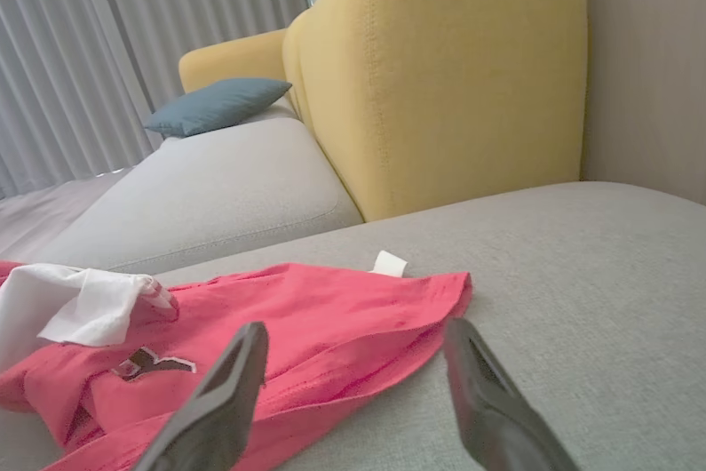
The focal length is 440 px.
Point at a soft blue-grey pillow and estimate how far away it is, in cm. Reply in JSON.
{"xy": [225, 102], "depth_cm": 162.4}
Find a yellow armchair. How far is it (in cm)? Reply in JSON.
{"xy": [430, 58], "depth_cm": 52.0}
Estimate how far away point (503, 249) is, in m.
0.360
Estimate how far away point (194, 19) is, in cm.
320.6
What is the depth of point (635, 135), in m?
0.542
